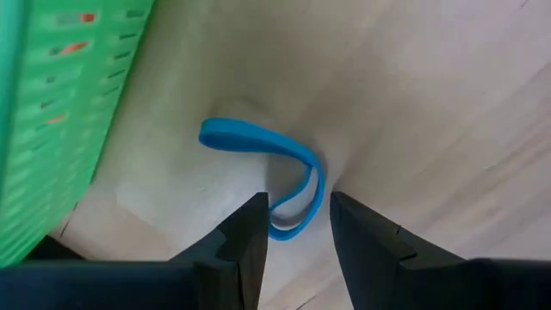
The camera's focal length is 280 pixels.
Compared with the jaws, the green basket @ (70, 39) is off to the left.
